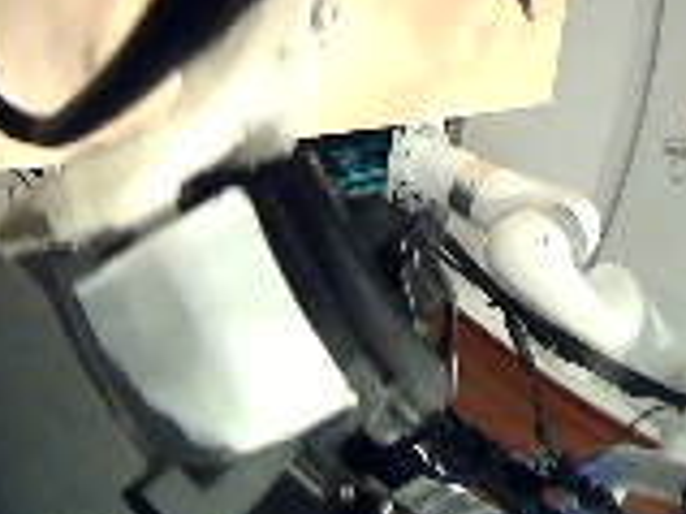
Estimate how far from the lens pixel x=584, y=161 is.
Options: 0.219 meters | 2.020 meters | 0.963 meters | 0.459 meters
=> 0.963 meters
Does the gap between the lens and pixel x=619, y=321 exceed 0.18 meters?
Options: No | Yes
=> Yes
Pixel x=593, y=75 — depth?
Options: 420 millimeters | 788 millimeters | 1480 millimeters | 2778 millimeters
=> 788 millimeters
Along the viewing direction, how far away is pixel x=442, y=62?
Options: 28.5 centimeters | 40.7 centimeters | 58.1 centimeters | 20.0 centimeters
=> 40.7 centimeters
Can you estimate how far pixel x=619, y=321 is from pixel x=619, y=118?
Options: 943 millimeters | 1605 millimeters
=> 943 millimeters
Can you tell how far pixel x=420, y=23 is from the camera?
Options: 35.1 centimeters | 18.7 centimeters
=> 35.1 centimeters
